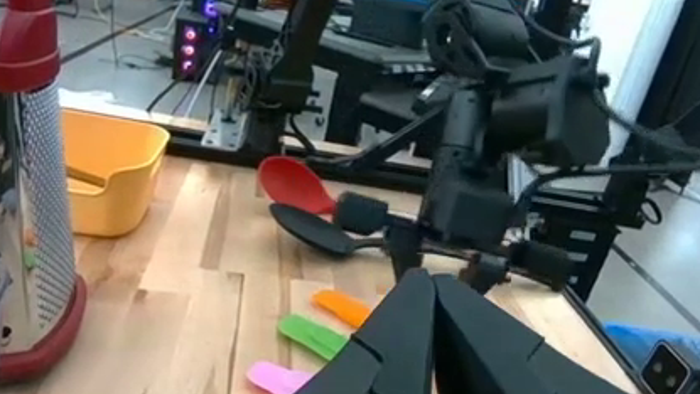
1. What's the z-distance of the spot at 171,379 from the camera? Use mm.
332 mm
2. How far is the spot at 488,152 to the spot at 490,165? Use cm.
1.0 cm
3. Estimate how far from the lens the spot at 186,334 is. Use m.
0.365 m
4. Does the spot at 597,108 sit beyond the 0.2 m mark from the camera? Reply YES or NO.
YES
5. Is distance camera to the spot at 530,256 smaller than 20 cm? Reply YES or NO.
NO
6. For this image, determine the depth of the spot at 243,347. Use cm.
36.6 cm
